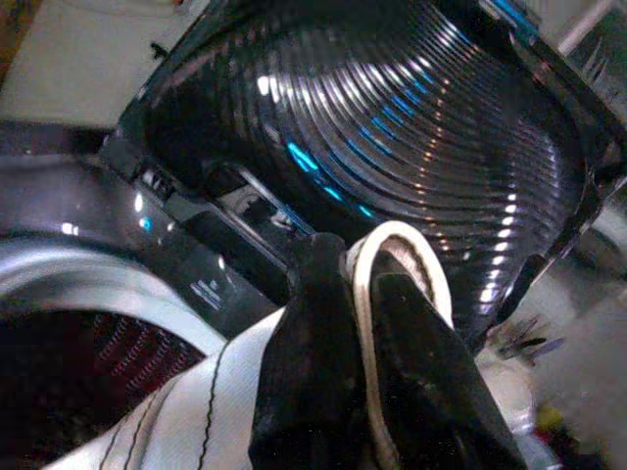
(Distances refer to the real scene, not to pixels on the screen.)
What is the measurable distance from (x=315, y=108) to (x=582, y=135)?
35.2cm

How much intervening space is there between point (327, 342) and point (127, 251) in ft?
1.469

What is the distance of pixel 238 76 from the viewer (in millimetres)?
405

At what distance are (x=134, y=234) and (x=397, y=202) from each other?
0.299m

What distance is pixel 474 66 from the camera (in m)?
0.503

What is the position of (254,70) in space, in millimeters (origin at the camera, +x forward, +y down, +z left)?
(411, -166, 63)

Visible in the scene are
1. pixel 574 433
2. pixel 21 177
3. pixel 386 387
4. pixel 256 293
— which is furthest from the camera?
pixel 574 433

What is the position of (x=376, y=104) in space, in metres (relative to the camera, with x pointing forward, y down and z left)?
(0.461, -0.147, -0.073)

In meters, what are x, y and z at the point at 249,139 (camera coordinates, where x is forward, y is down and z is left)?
(0.408, -0.094, 0.067)

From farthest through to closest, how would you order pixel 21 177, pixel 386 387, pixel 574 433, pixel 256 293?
1. pixel 574 433
2. pixel 256 293
3. pixel 21 177
4. pixel 386 387

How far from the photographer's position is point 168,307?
491 millimetres

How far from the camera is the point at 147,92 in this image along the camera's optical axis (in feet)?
1.334

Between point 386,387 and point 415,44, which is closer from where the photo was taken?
point 386,387

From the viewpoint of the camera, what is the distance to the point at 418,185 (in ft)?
1.484

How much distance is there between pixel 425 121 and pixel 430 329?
45.4cm

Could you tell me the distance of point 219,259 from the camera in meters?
0.454

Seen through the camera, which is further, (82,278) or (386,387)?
(82,278)

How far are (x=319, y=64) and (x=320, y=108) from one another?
2.08 inches

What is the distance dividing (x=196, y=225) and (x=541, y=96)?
0.464 m

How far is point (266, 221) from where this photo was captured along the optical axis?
0.430 m

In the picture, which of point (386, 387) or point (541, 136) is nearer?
point (386, 387)

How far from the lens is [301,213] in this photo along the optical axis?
1.405ft

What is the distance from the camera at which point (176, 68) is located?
40.3 cm
